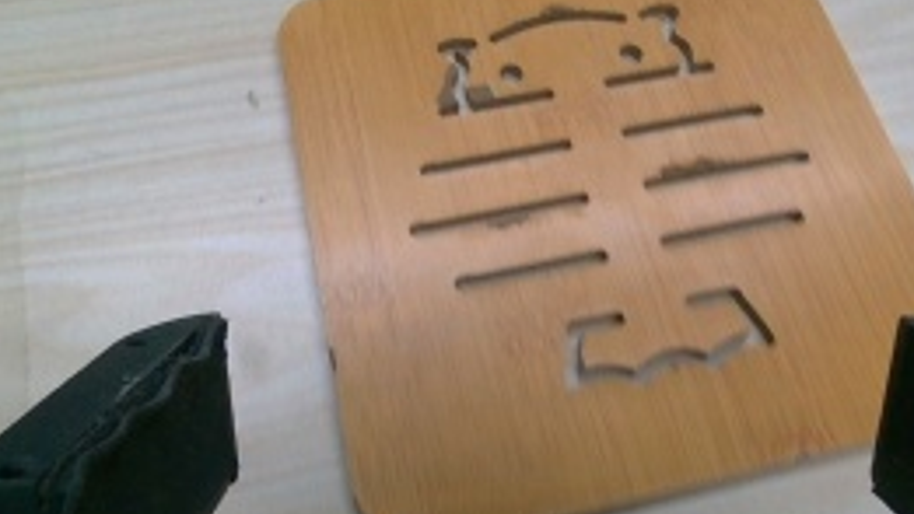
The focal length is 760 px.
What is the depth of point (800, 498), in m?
0.156
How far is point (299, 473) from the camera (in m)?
0.156
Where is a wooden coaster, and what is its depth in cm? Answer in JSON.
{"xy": [628, 246], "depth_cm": 17.5}
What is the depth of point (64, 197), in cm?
17.8
